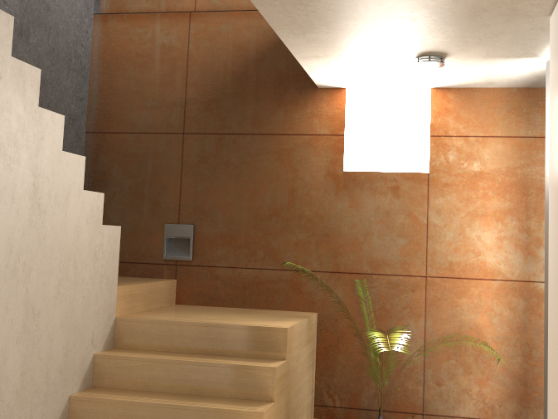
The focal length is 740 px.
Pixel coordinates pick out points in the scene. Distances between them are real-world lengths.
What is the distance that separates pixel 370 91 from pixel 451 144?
724 mm

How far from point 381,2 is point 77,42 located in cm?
292

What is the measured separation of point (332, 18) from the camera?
3614mm

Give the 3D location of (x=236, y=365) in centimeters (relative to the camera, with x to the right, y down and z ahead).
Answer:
(-23, 84, 401)

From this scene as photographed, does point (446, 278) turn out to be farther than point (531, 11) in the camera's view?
Yes

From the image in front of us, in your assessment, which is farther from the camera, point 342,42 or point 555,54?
point 342,42

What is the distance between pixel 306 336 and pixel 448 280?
1051mm

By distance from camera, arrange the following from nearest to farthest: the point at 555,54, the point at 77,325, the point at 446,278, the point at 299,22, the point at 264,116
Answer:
the point at 555,54, the point at 299,22, the point at 77,325, the point at 446,278, the point at 264,116

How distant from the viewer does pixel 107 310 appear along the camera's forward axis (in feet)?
14.2

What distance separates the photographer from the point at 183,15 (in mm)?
5528

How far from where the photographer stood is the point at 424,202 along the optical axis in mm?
5064

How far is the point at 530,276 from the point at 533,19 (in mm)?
2013

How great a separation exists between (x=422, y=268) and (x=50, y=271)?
251cm

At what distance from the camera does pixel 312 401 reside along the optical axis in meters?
5.08

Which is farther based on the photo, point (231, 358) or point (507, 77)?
point (507, 77)

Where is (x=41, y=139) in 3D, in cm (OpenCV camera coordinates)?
(-114, -34, 356)

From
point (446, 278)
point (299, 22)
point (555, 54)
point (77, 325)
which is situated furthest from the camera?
point (446, 278)

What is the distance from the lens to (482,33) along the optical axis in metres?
3.75

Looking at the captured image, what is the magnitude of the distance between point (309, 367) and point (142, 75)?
250cm

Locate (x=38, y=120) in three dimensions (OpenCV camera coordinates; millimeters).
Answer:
(-1147, -425, 3526)

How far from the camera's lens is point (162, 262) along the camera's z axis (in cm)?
546

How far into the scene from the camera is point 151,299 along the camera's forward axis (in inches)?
196

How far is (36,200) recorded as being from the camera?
3.55 meters
